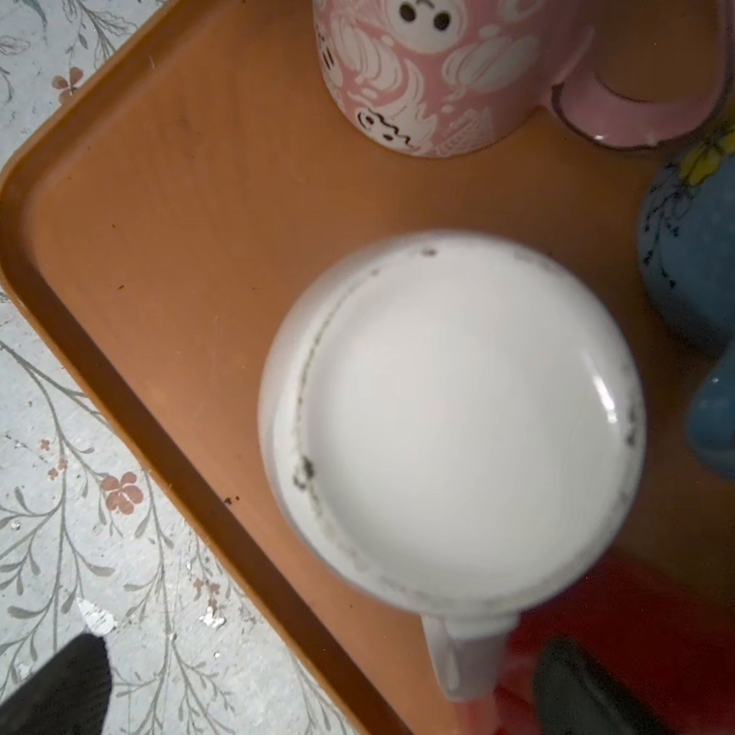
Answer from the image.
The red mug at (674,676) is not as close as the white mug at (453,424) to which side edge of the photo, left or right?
left
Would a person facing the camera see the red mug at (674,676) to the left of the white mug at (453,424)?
yes
